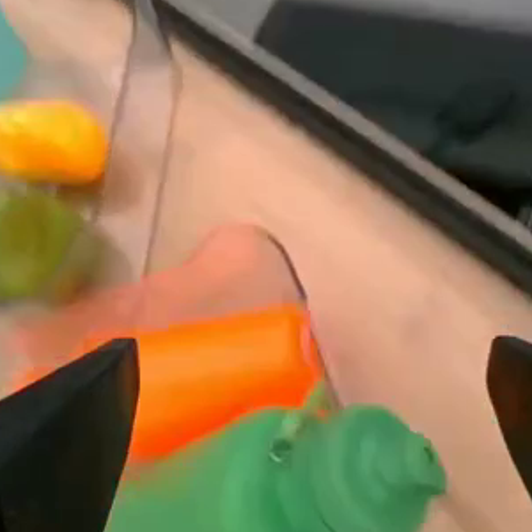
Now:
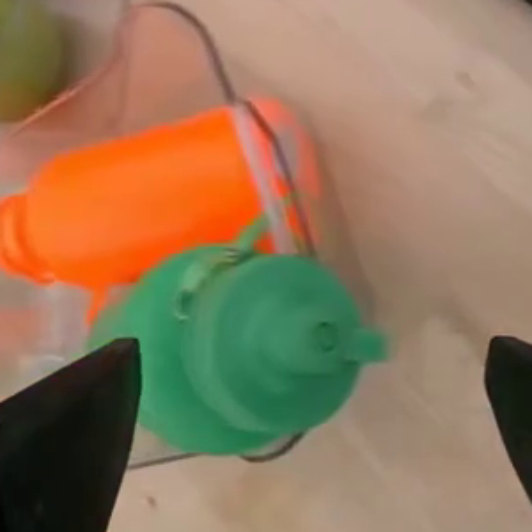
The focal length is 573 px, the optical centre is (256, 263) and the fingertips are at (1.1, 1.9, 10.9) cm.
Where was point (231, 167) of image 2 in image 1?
[288, 349]
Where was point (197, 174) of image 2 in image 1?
[256, 354]
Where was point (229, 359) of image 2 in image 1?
[354, 478]
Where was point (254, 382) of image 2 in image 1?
[373, 496]
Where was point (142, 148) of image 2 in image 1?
[195, 333]
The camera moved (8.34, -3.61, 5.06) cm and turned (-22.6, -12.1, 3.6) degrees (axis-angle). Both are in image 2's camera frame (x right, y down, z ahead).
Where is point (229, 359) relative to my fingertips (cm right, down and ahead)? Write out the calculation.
Same point in image 1: (354, 478)
Lens distortion: small
With the camera's turn undone = (354, 478) rotated by (22.6, 12.1, -3.6) degrees = (482, 237)
Shift in x = 482 - 229 = 253 px
Pixels from centre = 482 - 256 = 226 px
Depth = (focal length × move right - pixels from centre × move ahead) / shift = (573 × 8.34 - 226 × 5.06) / 253 = (4778.82 - 1143.56) / 253 = 3635.26 / 253 = 14.4 cm
Right of the camera = (x - centre x) × depth / focal length = (229 - 256) × 14.4 / 573 = -0.7 cm
Down from the camera = (y - centre y) × depth / focal length = (359 - 263) × 14.4 / 573 = 2.4 cm
From the fingertips = (right, down, depth) - fingertips = (-0.7, 2.4, 14.4) - (1.1, 1.9, 10.9) = (-1.8, 0.5, 3.5) cm
Between the fingers? no
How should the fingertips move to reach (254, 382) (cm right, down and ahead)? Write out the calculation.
Same point in image 1: (373, 496)
Lens distortion: small
With the camera's turn undone = (373, 496) rotated by (22.6, 12.1, -3.6) degrees = (501, 253)
Shift in x = 501 - 254 = 247 px
Pixels from centre = 501 - 256 = 245 px
Depth = (focal length × move right - pixels from centre × move ahead) / shift = (573 × 8.34 - 245 × 5.06) / 247 = (4778.82 - 1239.7) / 247 = 3539.12 / 247 = 14.3 cm
Right of the camera = (x - centre x) × depth / focal length = (254 - 256) × 14.3 / 573 = 0.0 cm
Down from the camera = (y - centre y) × depth / focal length = (382 - 263) × 14.3 / 573 = 3.0 cm
From the fingertips = (right, down, depth) - fingertips = (0.0, 3.0, 14.3) - (1.1, 1.9, 10.9) = (-1.1, 1.1, 3.4) cm
Between the fingers? no
